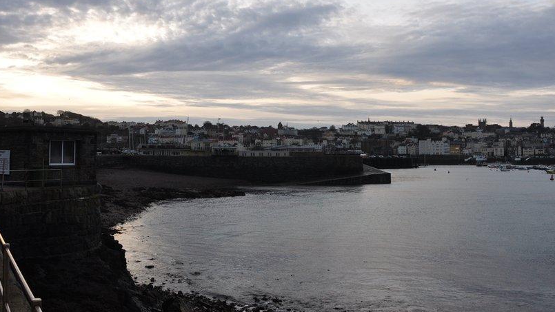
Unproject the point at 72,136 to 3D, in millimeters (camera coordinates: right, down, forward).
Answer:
(-7478, -725, 18993)

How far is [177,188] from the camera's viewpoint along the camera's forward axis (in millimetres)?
59402

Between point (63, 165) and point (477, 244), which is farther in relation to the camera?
point (477, 244)

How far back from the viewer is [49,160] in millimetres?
18651

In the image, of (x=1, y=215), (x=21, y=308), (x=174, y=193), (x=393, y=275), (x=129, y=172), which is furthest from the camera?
(x=129, y=172)

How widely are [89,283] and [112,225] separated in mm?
18876

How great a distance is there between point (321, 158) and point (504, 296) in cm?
6105

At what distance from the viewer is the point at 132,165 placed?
253 feet

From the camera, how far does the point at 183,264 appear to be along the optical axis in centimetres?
2170

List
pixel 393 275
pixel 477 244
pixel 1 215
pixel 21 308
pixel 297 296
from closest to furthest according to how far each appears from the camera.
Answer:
pixel 21 308
pixel 1 215
pixel 297 296
pixel 393 275
pixel 477 244

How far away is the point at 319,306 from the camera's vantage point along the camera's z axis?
16244 millimetres

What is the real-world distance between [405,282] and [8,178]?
14916mm

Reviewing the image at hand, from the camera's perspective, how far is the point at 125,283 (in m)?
15.6

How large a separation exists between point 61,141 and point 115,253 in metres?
4.88

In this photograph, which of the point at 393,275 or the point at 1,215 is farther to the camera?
the point at 393,275

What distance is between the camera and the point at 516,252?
2577 centimetres

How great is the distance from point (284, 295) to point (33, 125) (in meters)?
10.5

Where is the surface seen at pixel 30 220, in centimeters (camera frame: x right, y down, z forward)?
(-698, 184, 1475)

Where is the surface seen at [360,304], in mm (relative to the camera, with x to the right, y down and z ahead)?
(2657, 4746, 16461)

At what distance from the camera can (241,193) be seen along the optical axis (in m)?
56.1

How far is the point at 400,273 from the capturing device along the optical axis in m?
20.8

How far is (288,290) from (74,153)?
9.27m

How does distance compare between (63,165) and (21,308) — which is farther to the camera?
(63,165)
